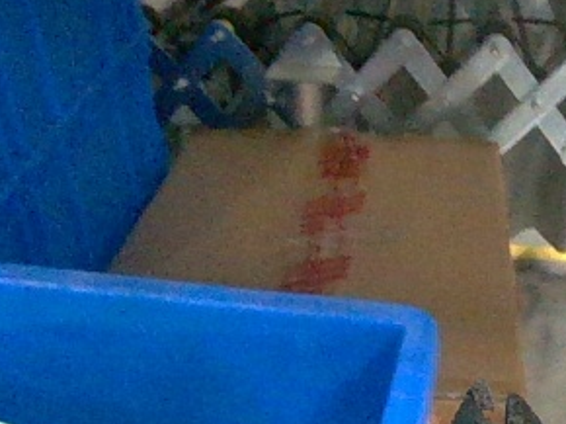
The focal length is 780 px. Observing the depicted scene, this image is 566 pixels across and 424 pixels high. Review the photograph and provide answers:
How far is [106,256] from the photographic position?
0.789 meters

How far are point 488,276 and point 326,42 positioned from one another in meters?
0.394

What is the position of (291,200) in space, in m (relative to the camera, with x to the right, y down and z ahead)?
(0.010, -0.012, 0.849)

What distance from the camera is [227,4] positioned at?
41.32 inches

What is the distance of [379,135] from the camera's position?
0.963 meters

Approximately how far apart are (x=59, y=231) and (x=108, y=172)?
5.03 inches

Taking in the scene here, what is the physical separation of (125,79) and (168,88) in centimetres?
20.9

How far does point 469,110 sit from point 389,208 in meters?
0.227

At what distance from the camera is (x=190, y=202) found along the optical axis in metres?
0.860

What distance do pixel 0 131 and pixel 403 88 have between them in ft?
1.792

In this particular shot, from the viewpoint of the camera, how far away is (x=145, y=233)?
0.809 meters

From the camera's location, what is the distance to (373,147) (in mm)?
940

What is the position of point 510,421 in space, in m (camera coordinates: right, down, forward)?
(0.026, 0.024, 0.088)

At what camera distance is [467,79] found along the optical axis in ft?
3.121

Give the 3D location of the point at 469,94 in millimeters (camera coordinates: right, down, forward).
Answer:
(230, -147, 958)

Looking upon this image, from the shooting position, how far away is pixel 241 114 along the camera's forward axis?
3.389ft

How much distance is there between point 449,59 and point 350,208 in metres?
0.269

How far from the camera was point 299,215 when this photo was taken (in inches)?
32.31
